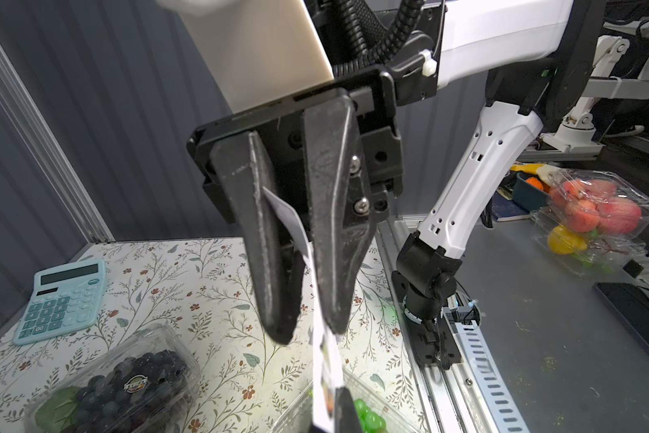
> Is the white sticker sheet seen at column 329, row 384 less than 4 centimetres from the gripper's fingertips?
Yes
